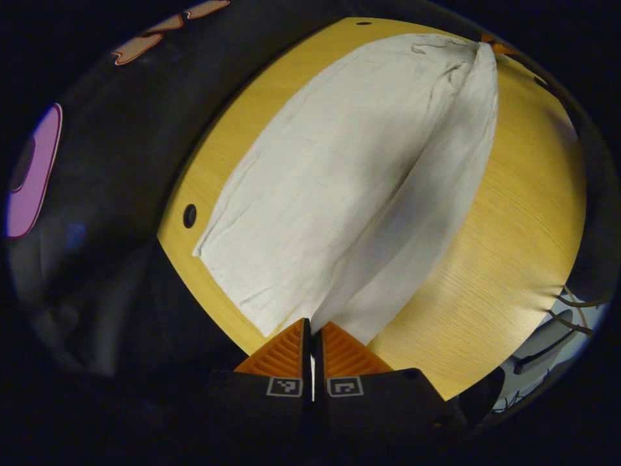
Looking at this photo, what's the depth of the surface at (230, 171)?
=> About 331 millimeters
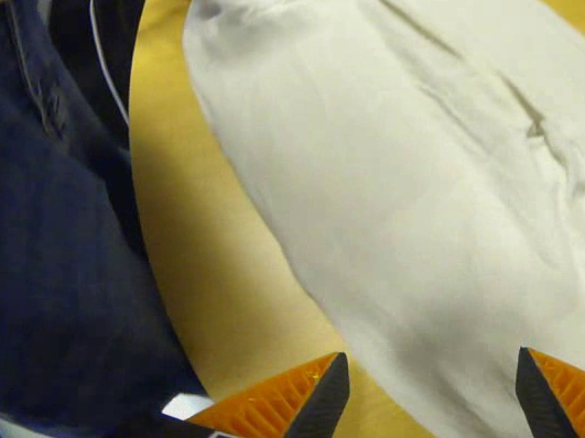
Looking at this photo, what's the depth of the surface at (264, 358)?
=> About 229 millimeters
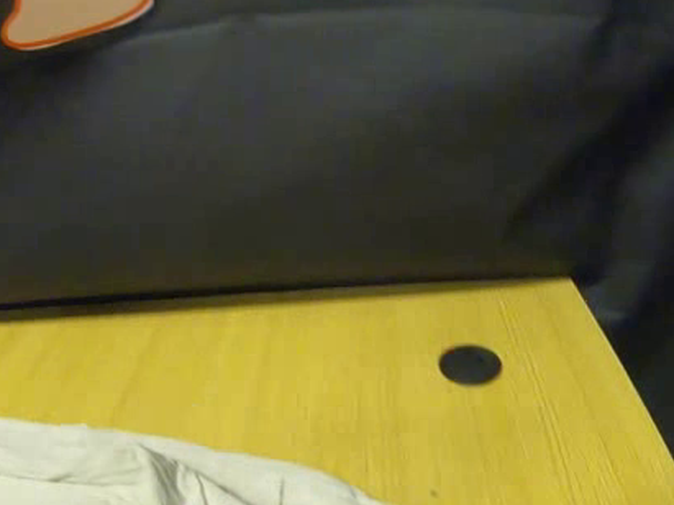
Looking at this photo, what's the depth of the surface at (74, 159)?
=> About 438 millimeters
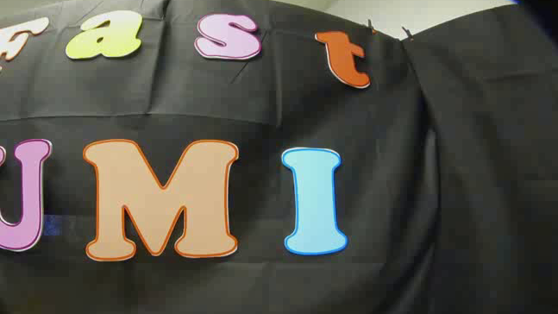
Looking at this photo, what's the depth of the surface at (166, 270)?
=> About 518 millimeters
